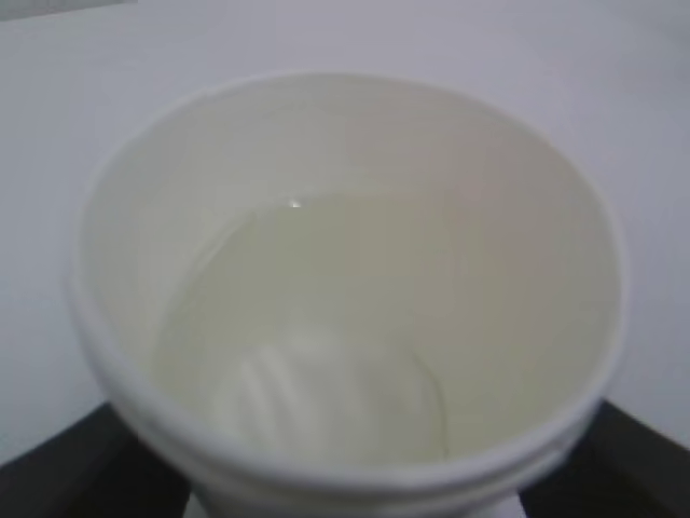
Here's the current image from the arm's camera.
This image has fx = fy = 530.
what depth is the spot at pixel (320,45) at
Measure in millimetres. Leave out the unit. 307
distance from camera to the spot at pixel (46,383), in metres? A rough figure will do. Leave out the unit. 0.14
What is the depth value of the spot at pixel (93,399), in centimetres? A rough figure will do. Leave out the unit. 14
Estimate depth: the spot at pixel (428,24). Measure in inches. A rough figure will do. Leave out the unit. 13
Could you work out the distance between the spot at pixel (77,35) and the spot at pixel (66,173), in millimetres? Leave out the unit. 135
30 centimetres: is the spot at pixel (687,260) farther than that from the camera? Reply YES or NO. NO
